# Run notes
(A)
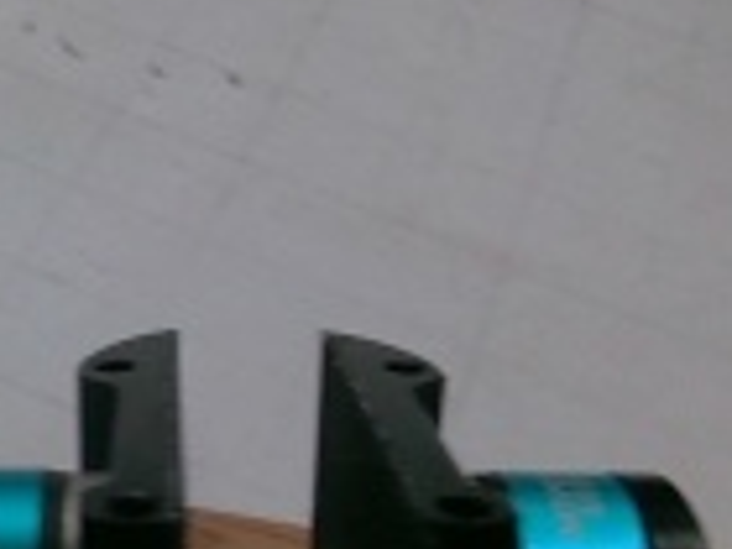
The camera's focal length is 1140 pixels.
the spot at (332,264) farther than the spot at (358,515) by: 0.099 meters
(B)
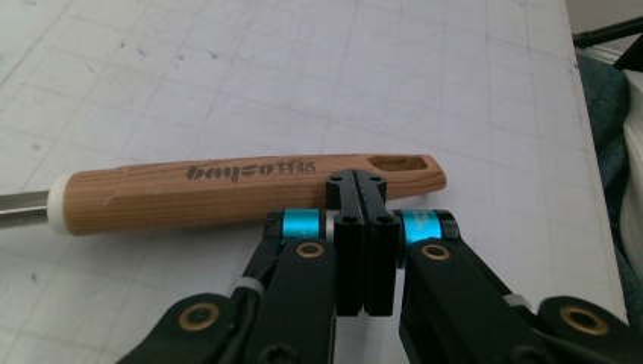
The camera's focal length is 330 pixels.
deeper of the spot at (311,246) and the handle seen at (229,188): the handle seen at (229,188)
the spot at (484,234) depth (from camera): 0.125 meters
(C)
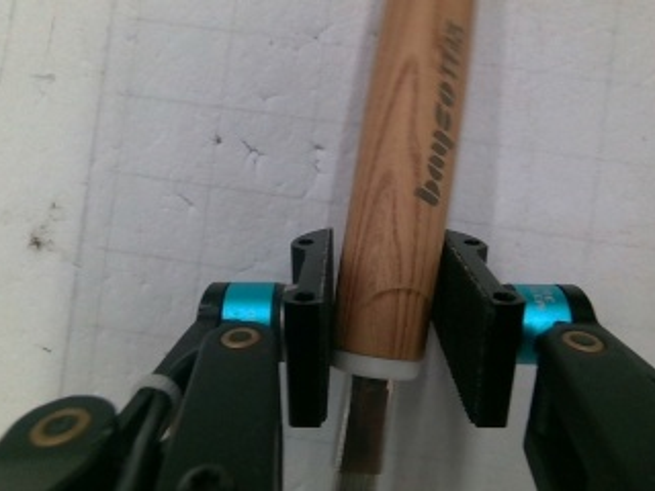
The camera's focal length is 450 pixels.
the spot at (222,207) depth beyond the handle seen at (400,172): 0.030 meters
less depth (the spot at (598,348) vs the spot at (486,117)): the spot at (598,348)
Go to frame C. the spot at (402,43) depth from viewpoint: 0.083 meters
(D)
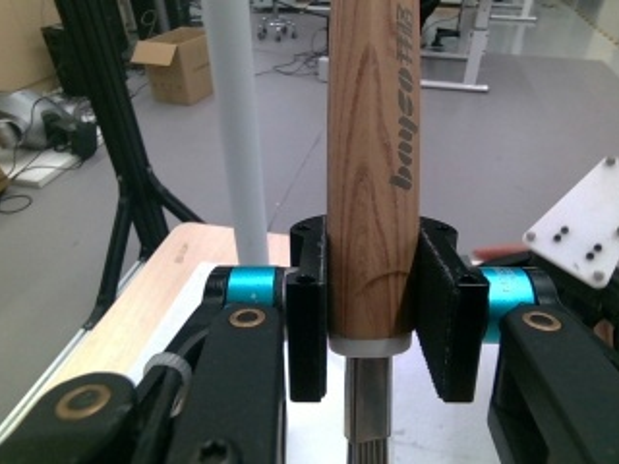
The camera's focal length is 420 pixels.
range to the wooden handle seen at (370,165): 0.087 meters
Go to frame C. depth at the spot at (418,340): 0.082 meters
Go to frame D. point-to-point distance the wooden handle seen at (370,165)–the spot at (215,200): 1.741 meters
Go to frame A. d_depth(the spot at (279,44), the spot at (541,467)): 0.045 meters
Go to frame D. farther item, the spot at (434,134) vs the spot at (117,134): the spot at (434,134)
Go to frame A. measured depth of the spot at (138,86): 0.205 meters
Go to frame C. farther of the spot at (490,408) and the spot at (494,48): the spot at (494,48)
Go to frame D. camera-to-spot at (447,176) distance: 1.866 meters
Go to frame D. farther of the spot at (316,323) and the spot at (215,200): the spot at (215,200)
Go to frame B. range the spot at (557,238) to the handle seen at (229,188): 0.126 meters
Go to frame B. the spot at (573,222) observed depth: 0.133 meters
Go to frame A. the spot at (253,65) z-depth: 0.216 meters
